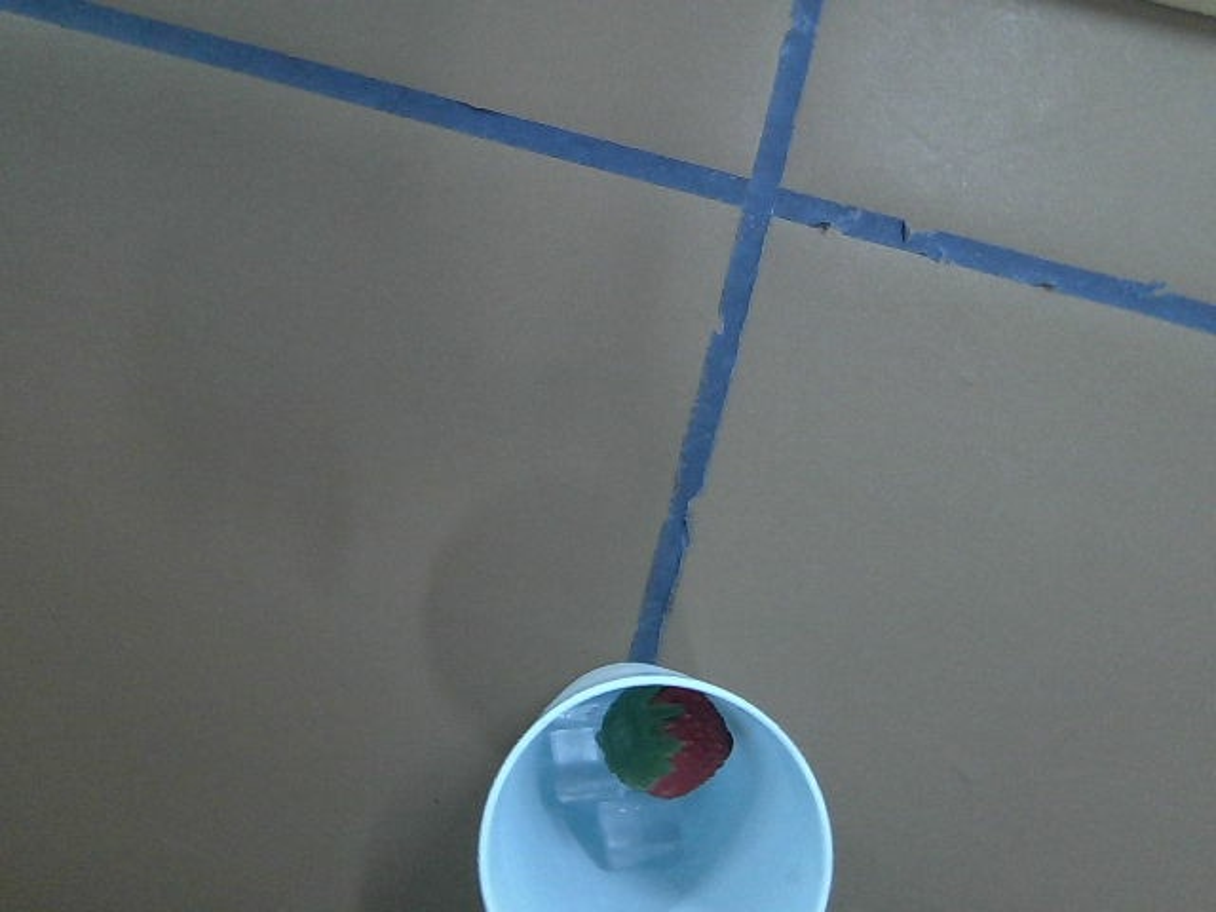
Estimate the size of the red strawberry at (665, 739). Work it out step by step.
True span ≈ 3.5 cm
Endpoints: (607, 716), (722, 762)
Span in pixels = √((722 − 607)² + (762 − 716)²) = 124 px
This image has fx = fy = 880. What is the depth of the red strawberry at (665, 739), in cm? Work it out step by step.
Distance = focal length × true span / span in pixels = 880 × 3.5 / 124 = 24.8 cm
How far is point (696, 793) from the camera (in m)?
0.26
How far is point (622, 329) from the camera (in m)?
0.28
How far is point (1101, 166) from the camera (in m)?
0.29
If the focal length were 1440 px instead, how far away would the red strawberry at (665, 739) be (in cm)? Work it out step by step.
Distance = focal length × true span / span in pixels = 1440 × 3.5 / 124 = 40.6 cm
